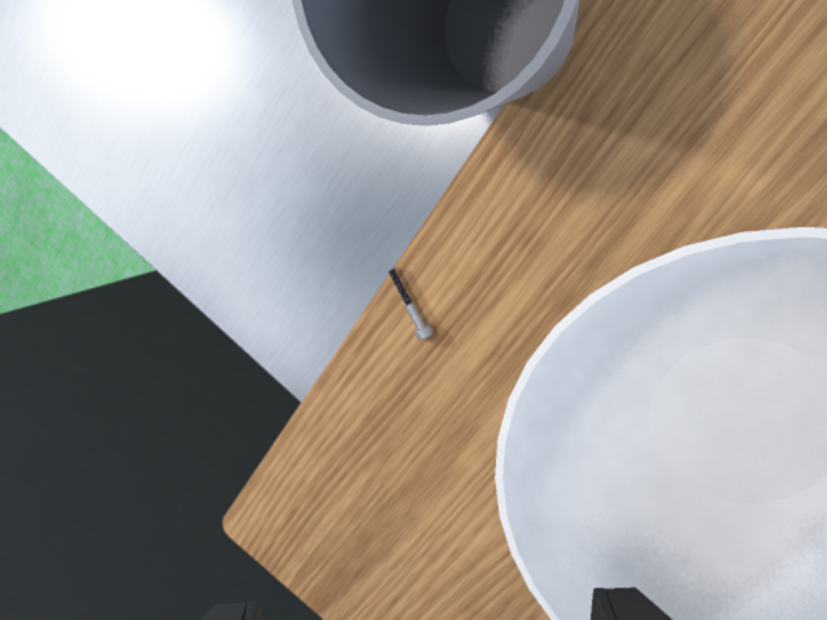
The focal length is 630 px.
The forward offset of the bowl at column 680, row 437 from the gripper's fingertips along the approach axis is 14.9 cm.
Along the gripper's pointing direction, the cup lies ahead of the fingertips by 19.7 cm.
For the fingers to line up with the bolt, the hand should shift 0.1 cm left.
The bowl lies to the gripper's right.
